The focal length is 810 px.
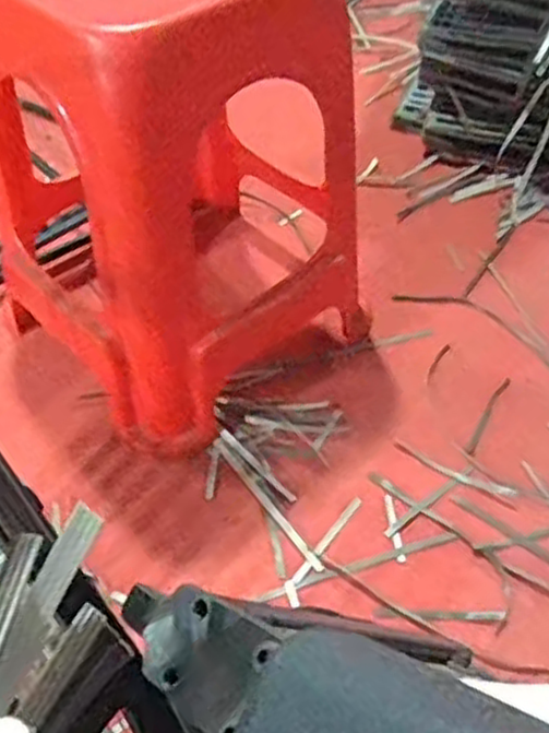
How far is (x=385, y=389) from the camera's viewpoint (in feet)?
3.457

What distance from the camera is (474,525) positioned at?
926 mm

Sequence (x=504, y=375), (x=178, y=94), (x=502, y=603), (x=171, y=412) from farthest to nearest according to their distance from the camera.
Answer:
(x=504, y=375), (x=171, y=412), (x=502, y=603), (x=178, y=94)

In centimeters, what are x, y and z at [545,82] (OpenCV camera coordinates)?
(42.1, -44.2, 126.6)

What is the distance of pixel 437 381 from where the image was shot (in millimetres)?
1063

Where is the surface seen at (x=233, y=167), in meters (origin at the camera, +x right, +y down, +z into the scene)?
(-0.062, -0.297, 1.208)

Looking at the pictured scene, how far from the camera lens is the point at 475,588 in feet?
2.846

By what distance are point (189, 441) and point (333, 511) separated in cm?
19.2

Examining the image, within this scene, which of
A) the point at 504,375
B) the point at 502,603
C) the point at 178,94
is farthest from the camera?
the point at 504,375

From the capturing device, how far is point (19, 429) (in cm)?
104.9

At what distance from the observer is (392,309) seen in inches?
44.99

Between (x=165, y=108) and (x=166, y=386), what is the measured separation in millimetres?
317

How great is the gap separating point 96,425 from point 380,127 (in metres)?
0.813

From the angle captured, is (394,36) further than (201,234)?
Yes

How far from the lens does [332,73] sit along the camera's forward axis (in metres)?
0.850

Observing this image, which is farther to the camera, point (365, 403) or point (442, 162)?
point (442, 162)

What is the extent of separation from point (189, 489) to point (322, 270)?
1.170 ft

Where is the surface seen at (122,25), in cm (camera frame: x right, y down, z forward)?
(-13.5, -30.4, 71.6)

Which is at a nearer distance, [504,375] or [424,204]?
[504,375]

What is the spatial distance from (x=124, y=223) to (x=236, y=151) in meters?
0.422

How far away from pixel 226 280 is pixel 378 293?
223 millimetres

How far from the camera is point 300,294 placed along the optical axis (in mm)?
1131

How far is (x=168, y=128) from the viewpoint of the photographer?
30.66 inches
